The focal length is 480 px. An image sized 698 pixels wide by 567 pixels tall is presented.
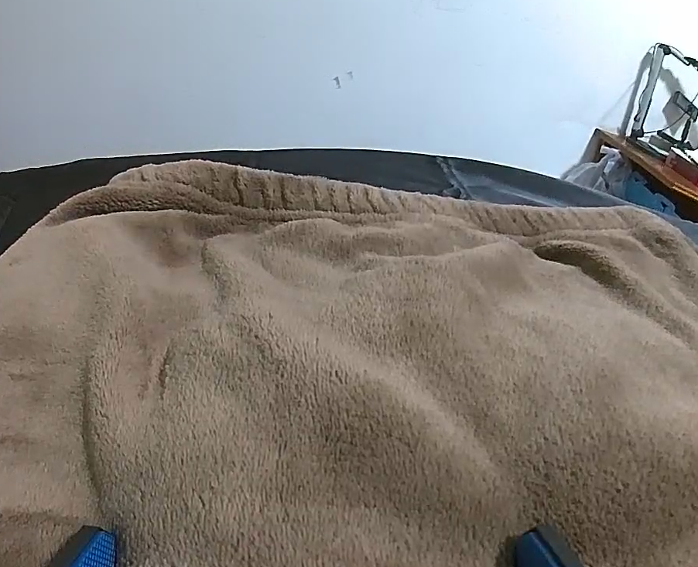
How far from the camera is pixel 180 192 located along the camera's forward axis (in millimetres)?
221

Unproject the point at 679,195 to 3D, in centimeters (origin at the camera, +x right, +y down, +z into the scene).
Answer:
(105.6, -35.1, 126.0)

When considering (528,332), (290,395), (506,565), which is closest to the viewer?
(506,565)

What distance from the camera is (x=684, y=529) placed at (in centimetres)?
9.8

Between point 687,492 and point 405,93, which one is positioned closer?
point 687,492

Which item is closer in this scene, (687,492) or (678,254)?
(687,492)

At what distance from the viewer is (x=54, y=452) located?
10.3 centimetres

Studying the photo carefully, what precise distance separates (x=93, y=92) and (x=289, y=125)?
2.011 feet

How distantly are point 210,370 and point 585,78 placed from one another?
1720 millimetres

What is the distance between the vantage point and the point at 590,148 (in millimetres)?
1555

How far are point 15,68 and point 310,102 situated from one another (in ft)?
3.056

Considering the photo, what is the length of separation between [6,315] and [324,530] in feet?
0.424

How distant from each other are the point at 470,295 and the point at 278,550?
10.8 cm

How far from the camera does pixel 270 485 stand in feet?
0.318

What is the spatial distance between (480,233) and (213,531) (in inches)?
7.59

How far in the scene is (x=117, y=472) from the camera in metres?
0.099

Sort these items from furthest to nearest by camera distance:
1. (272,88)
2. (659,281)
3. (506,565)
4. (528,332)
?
(272,88)
(659,281)
(528,332)
(506,565)

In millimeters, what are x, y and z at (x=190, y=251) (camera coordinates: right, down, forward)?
(-66, -16, 195)

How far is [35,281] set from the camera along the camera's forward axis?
152 millimetres

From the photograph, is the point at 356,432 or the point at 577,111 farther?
the point at 577,111

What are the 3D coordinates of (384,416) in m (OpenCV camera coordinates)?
(0.009, 0.032, 0.113)

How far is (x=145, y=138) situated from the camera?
1.350 meters

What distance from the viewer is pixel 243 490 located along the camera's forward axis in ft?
0.312
